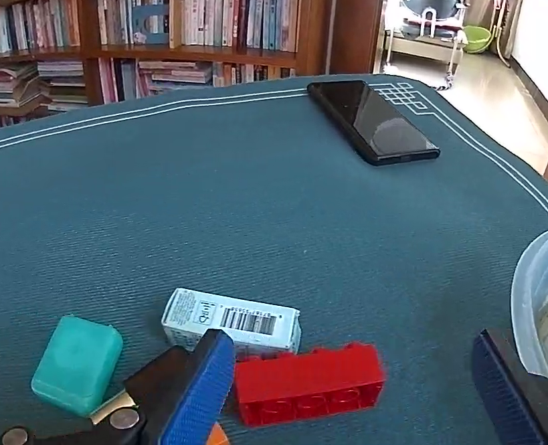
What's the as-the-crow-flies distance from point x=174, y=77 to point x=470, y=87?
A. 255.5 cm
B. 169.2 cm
A.

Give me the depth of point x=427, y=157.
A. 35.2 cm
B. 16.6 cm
A.

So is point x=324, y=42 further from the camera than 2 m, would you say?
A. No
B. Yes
A.

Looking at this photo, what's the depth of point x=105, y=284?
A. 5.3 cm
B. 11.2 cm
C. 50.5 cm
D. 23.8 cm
D.

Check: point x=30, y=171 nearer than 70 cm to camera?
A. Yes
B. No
A.

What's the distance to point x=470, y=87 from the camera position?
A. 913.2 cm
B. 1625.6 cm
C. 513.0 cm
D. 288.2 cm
D.

